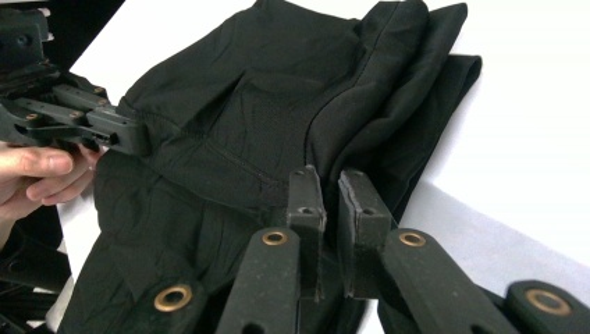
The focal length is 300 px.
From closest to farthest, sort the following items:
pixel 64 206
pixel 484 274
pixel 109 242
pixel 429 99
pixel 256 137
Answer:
1. pixel 484 274
2. pixel 429 99
3. pixel 256 137
4. pixel 109 242
5. pixel 64 206

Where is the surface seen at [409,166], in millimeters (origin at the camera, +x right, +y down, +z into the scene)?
(55, 0, 145)

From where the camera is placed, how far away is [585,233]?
0.363ft

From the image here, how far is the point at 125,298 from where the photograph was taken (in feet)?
0.656

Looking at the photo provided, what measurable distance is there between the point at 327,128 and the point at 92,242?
22.4 cm

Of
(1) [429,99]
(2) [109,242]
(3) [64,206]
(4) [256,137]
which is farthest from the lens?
(3) [64,206]

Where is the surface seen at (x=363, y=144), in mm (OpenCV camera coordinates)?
(29, -10, 127)

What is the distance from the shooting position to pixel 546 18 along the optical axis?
0.147m

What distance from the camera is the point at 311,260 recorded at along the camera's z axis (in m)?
0.076

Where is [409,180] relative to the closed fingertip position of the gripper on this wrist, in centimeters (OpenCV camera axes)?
(4.5, 0.0, 3.0)

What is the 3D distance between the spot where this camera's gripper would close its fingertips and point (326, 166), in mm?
15

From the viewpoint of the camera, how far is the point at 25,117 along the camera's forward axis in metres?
0.189

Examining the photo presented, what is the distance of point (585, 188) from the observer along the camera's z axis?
0.378 feet

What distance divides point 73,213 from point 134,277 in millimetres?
140

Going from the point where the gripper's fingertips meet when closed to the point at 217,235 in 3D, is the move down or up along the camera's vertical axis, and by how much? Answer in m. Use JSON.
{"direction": "down", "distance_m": 0.035}

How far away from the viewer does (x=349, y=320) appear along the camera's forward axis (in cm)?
12.7

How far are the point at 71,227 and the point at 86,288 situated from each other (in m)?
0.086

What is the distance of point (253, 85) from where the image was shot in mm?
199

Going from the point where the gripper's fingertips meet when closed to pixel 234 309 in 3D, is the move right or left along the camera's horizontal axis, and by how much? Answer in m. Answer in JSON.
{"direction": "left", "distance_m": 0.019}

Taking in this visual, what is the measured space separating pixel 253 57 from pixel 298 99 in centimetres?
5.2

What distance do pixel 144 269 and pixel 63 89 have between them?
0.147m

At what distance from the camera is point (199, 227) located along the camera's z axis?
0.621ft

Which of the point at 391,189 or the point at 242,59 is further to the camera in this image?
the point at 242,59

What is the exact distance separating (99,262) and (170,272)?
7.9cm

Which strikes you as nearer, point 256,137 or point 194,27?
point 256,137

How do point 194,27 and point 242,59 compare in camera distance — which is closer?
point 242,59

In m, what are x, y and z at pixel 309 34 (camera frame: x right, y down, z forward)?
(0.010, -0.086, 0.196)
